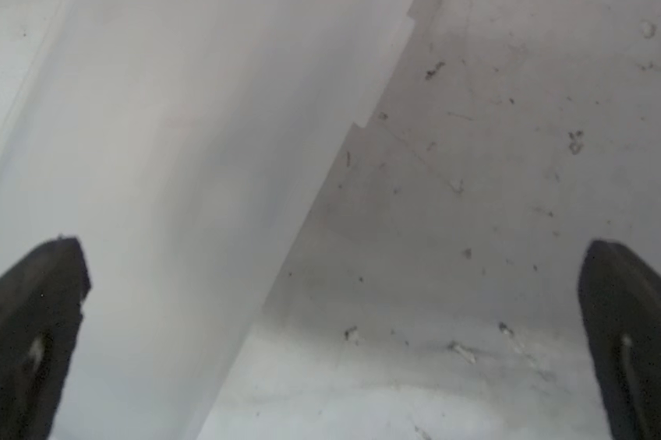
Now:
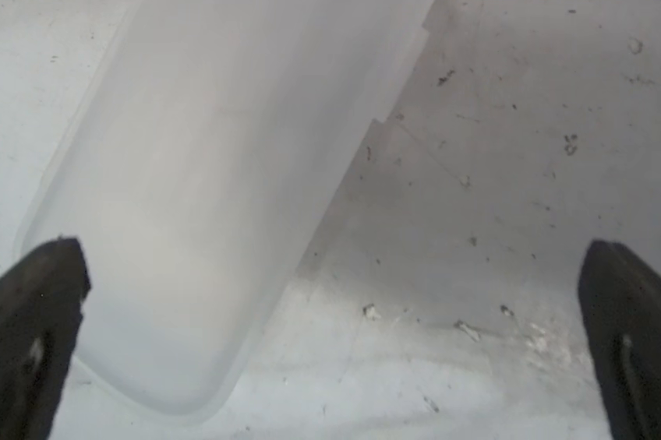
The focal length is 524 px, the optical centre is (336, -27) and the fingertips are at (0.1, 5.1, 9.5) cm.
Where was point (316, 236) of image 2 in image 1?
[290, 255]
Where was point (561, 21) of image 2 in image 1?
[564, 3]
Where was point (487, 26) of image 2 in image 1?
[481, 10]
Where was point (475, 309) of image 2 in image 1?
[471, 328]
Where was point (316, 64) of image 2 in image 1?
[286, 60]
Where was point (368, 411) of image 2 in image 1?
out of view
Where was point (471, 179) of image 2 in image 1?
[465, 184]
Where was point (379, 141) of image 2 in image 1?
[361, 145]
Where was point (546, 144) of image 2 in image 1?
[547, 142]
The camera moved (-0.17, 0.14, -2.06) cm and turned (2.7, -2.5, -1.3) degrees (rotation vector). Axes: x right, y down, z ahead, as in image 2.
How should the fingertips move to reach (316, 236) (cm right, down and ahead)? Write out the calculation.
In image 1: (290, 255)
Lens distortion: small
Without the rotation = (290, 255) rotated by (-2.7, 2.5, 1.3) degrees = (305, 286)
Parallax in y = 286 − 236 = 50 px
Pixels from centre = 286 − (-27) = 313 px
Depth = (focal length × move down − pixels from centre × move ahead) / parallax = (524 × 0.14 − 313 × (-2.06)) / 50 = (73.36 − (-644.78)) / 50 = 718.14 / 50 = 14.4 cm
Right of the camera ≈ -0.6 cm
Down from the camera ≈ 6.8 cm
Offset = (right, down, depth) − fingertips = (-0.6, 6.8, 14.4) − (0.1, 5.1, 9.5) = (-0.7, 1.7, 4.9) cm
Is that point where the fingertips would close? no
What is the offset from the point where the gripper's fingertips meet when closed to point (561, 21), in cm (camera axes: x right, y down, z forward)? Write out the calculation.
In image 1: (564, 3)
Lens distortion: small
Without the rotation = (564, 3) rotated by (-2.7, 2.5, 1.3) degrees = (592, 34)
Parallax in x = 592 − 561 = 31 px
Pixels from centre = 592 − 336 = 256 px
Depth = (focal length × move right − pixels from centre × move ahead) / parallax = (524 × (-0.17) − 256 × (-2.06)) / 31 = (-89.08 − (-527.36)) / 31 = 438.28 / 31 = 14.1 cm
Right of the camera = (x − centre x) × depth / focal length = (561 − 336) × 14.1 / 524 = 6.1 cm
Down from the camera = (y − centre y) × depth / focal length = (21 − (-27)) × 14.1 / 524 = 1.3 cm
Offset = (right, down, depth) − fingertips = (6.1, 1.3, 14.1) − (0.1, 5.1, 9.5) = (6.0, -3.8, 4.6) cm
Is that point where the fingertips would close? no
